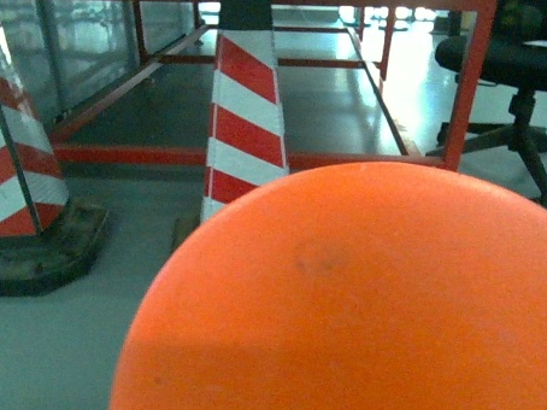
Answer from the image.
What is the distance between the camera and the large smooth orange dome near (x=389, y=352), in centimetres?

The distance from the camera to the large smooth orange dome near (x=389, y=352) is 6.5 centimetres.

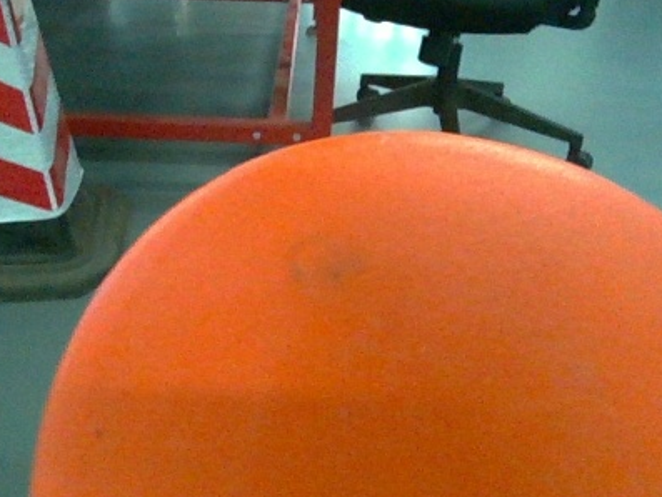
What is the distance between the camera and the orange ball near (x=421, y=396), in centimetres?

The distance from the camera to the orange ball near (x=421, y=396) is 7.0 centimetres.

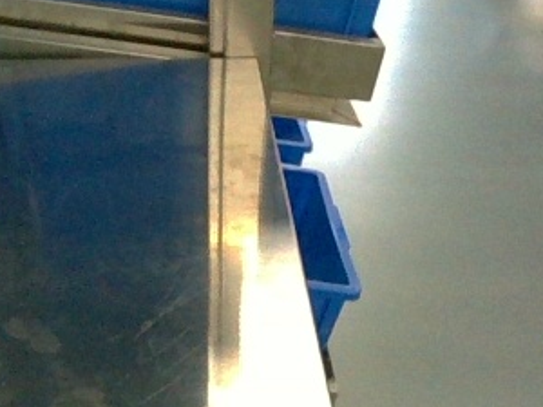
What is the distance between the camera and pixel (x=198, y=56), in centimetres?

The distance from the camera to pixel (x=198, y=56) is 75.9 centimetres.

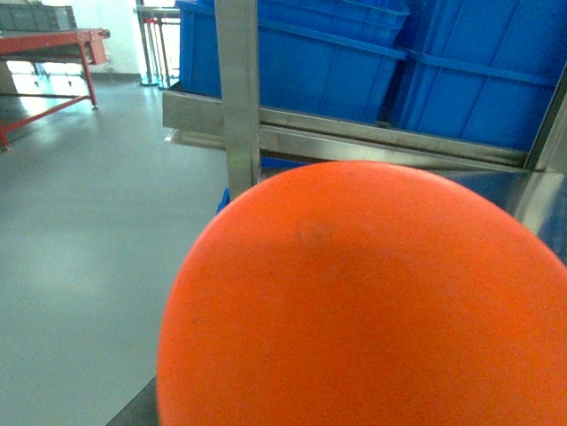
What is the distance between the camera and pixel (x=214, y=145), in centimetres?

The distance from the camera to pixel (x=214, y=145) is 73.7 centimetres.

